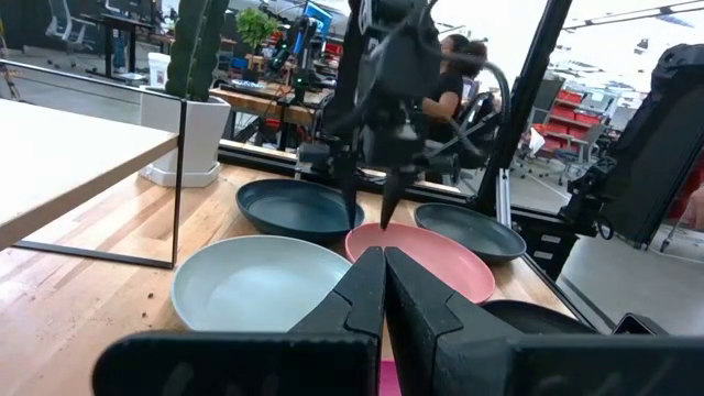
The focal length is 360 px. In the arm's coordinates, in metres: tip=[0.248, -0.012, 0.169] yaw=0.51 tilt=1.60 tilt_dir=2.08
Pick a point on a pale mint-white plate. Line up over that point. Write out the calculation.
Pale mint-white plate: pixel (255, 281)
Where the gripper would land: below the image
Gap right in the image ≈ -0.087 m
Gap up in the image ≈ 0.258 m
Image right, in the arm's axes = (cos(yaw), sin(yaw)) = (cos(0.51), sin(0.51)) = (0.873, 0.488)
Image up, in the arm's axes = (-sin(yaw), cos(yaw)) = (-0.488, 0.873)
Move = gap right × image right + gap up × image up = -0.087 × (0.873, 0.488) + 0.258 × (-0.488, 0.873) = (-0.202, 0.183) m
Target = tip + move = (0.248, -0.012) + (-0.202, 0.183) = (0.046, 0.171) m
Length of the move = √((-0.202)² + 0.183²) = 0.273 m
Lined up before moving (within 0.02 m)? 0.273 ≥ 0.02, so no
